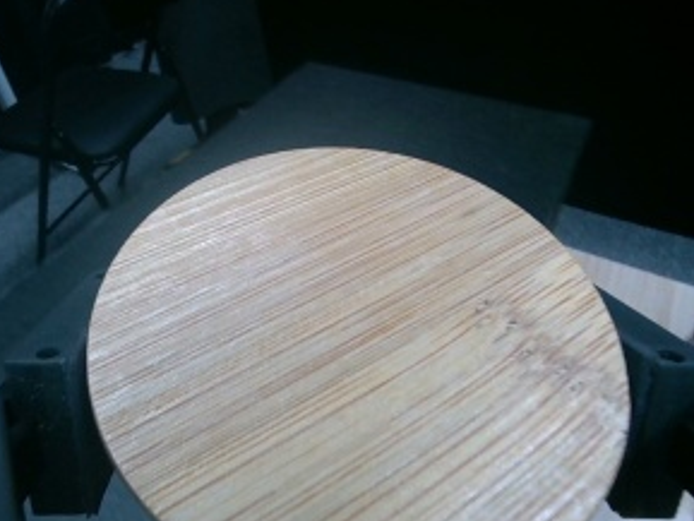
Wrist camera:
- Find the distance between the bamboo lid located at (356, 346) and the camera. Reply in plain English.
- 7.3 cm.
- How far is pixel (42, 428) from me, looking through this camera? Reply in plain English.
- Approximately 6.9 cm.
- How far from the camera would you say pixel (666, 325) is? Reply in plain English.
- About 50.9 cm.
- i need the depth for pixel (575, 486)
Reply in plain English.
- Roughly 6.4 cm.
- Tell me if pixel (260, 265) is nearer to the camera than 11 cm. Reply YES or NO.
- YES
- Estimate depth: pixel (440, 315). Reply in plain English.
- Somewhere near 7.8 cm.
